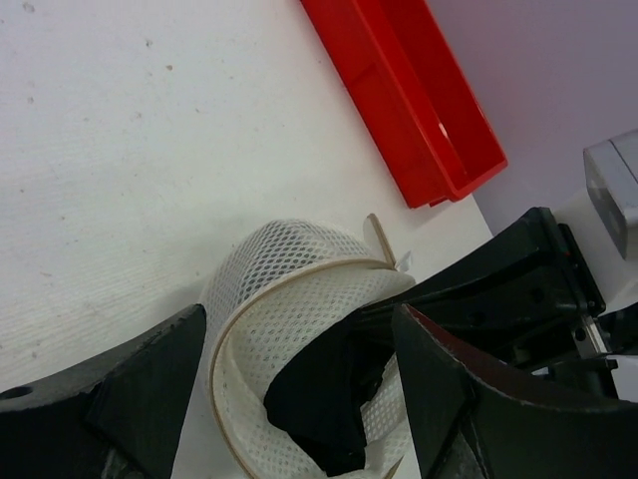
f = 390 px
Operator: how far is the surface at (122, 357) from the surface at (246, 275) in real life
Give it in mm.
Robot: About 132 mm, straight-line.
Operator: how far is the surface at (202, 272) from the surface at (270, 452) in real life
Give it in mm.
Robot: About 161 mm, straight-line.
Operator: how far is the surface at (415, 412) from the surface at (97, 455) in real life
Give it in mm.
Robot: About 84 mm, straight-line.
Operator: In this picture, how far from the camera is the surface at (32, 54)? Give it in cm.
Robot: It's 28.2 cm away.
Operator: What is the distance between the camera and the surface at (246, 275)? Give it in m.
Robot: About 0.223 m from the camera.
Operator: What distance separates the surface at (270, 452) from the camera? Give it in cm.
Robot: That's 19.9 cm.
